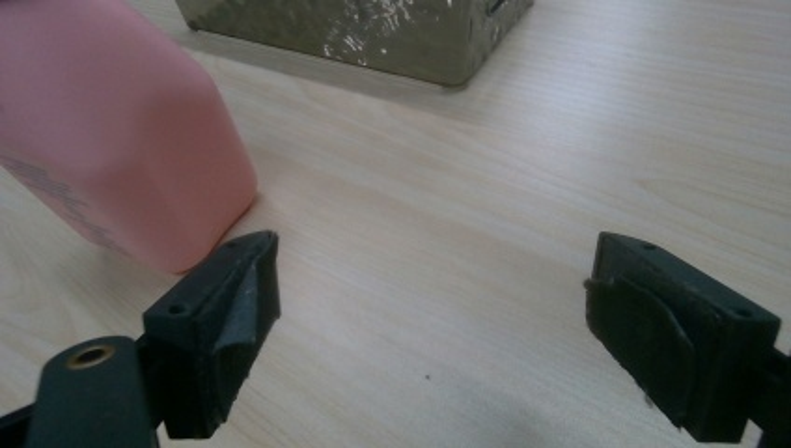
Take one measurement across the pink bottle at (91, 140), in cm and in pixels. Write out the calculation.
True size ≈ 7.9 cm
Edge pixels: (40, 199), (176, 45)
Size in the image = sqrt((176 - 40)^2 + (199 - 45)^2) = 205 px
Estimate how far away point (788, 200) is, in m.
0.175
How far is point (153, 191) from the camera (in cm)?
14.6
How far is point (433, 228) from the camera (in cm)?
18.5
